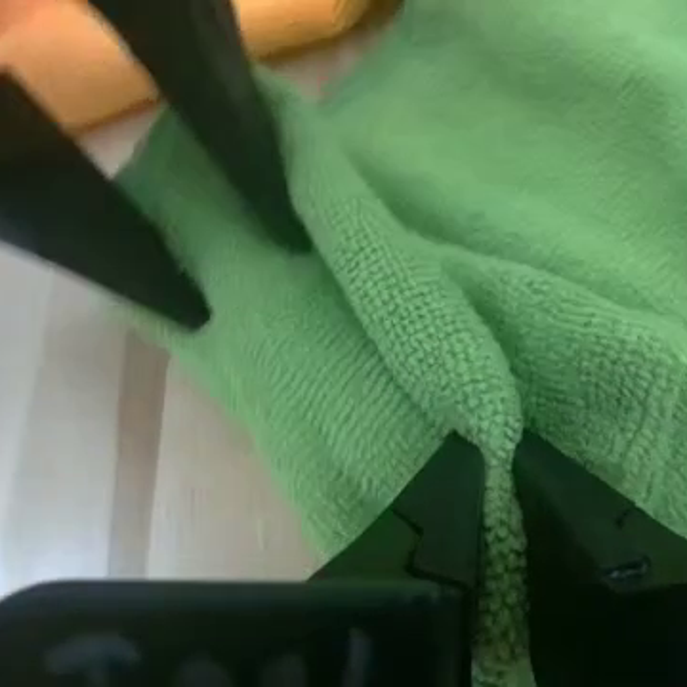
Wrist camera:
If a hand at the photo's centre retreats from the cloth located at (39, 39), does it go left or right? right
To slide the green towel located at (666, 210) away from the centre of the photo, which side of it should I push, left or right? left
